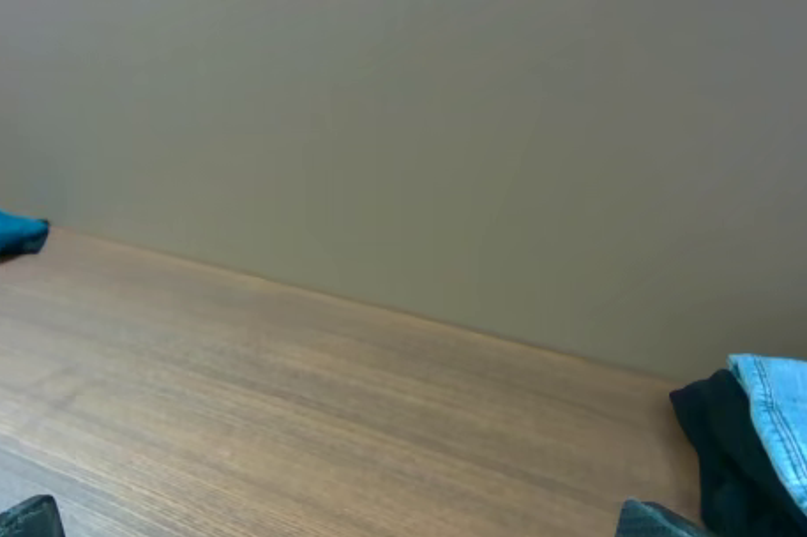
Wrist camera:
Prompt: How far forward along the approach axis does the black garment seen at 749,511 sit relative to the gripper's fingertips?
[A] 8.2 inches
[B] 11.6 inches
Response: A

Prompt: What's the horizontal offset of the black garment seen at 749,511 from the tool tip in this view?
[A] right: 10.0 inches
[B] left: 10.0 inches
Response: A

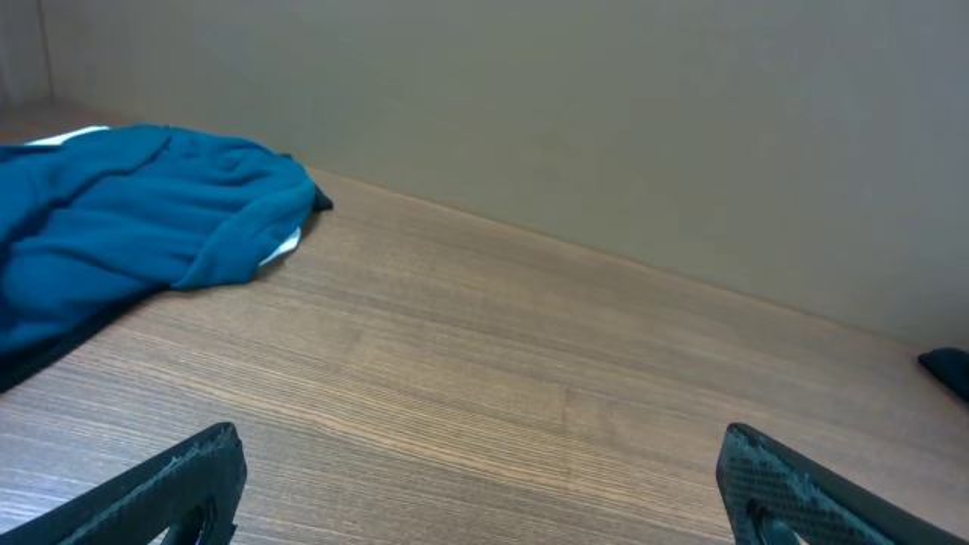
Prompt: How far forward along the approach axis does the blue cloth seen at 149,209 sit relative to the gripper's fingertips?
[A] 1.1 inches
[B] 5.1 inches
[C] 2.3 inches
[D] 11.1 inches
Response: D

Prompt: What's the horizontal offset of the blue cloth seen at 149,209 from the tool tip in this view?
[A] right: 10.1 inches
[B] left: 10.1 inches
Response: B

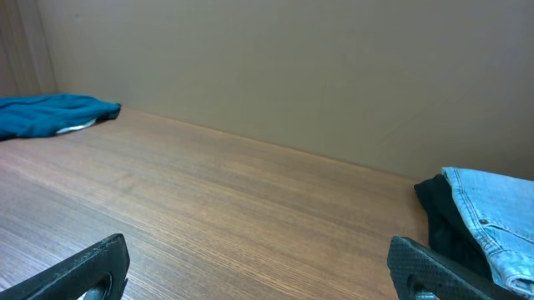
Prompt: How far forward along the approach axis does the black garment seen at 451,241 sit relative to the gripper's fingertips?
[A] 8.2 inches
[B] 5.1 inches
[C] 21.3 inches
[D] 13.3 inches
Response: A

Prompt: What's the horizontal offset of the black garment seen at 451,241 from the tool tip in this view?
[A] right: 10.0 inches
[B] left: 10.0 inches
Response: A

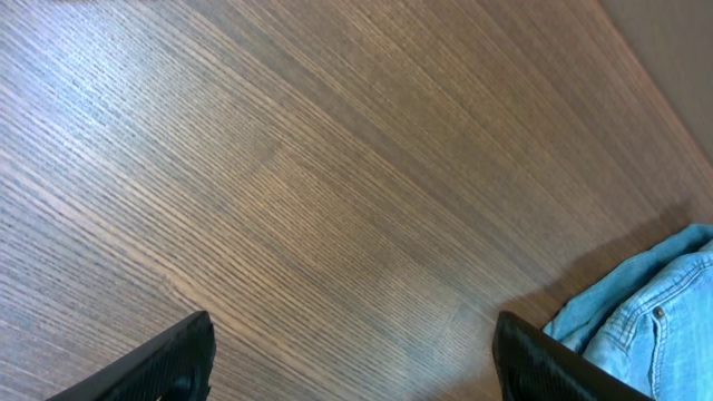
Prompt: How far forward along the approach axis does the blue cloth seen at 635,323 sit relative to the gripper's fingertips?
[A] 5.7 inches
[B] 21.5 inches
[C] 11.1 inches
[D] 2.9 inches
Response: A

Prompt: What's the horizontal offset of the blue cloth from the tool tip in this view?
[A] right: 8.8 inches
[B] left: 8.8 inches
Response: A

